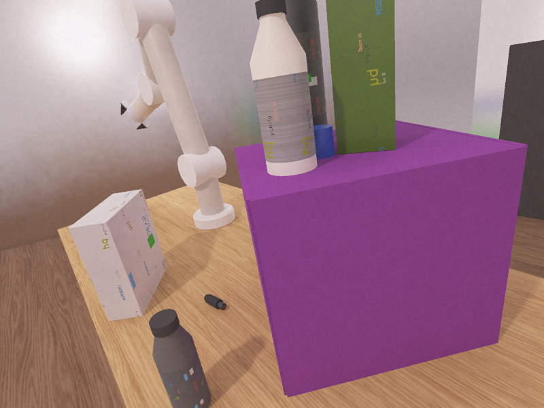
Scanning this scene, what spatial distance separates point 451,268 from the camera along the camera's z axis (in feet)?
1.15

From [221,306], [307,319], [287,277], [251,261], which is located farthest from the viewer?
[251,261]

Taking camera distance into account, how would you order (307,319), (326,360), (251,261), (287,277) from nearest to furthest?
1. (287,277)
2. (307,319)
3. (326,360)
4. (251,261)

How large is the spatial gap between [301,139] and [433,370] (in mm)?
325

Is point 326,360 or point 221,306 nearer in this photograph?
point 326,360

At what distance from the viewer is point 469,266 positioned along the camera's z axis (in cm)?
35.3

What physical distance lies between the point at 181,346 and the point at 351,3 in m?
0.41

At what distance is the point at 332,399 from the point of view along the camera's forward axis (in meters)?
0.37

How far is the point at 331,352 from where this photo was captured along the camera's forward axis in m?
0.37

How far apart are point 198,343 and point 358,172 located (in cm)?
36.2

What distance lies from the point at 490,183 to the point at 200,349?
1.438ft

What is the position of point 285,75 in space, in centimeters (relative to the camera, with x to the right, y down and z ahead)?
(1.3, -12.5, 30.3)

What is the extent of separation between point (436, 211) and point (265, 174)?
18.5 centimetres

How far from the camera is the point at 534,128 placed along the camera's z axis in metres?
2.21

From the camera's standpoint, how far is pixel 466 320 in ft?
1.26

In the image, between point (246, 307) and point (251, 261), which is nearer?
point (246, 307)

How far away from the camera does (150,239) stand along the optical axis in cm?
65.0

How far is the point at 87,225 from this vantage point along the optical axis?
49.7cm

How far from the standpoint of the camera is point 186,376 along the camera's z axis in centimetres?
35.1

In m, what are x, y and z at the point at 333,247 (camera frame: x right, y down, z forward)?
(0.062, 0.044, 0.316)

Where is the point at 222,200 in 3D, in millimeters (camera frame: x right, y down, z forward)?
(-143, -9, 890)

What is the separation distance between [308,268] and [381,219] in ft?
0.29
